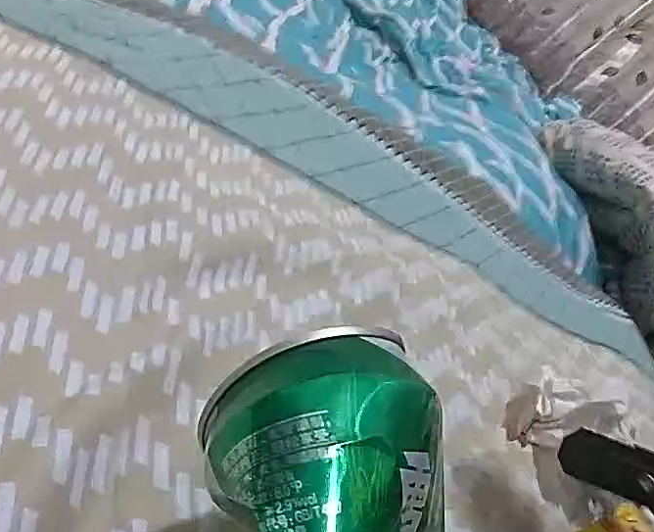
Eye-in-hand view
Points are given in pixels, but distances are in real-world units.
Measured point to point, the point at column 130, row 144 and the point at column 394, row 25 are 0.87 metres apart.
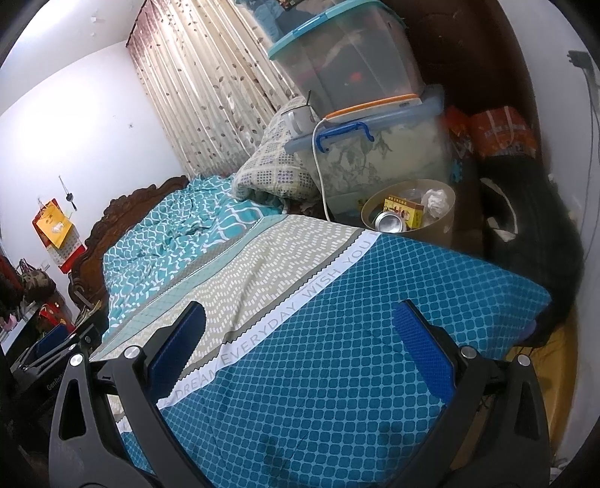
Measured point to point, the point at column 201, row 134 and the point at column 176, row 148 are 0.59 metres apart.
